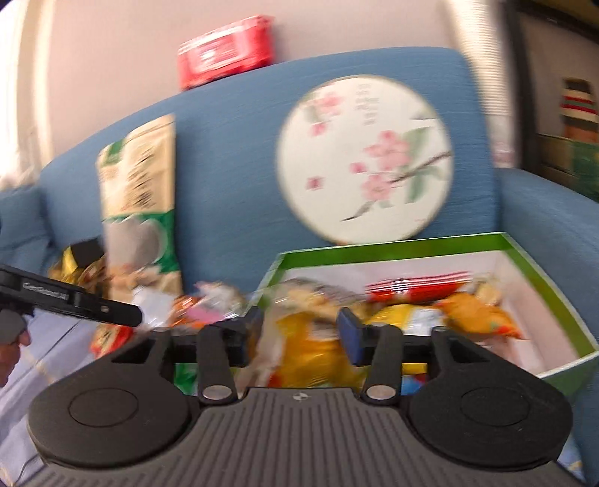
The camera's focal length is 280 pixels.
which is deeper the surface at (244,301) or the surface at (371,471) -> the surface at (244,301)
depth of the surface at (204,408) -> ~0.05 metres
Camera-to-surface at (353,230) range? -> ~0.32 metres
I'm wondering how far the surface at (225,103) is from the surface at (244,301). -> ~0.29 metres
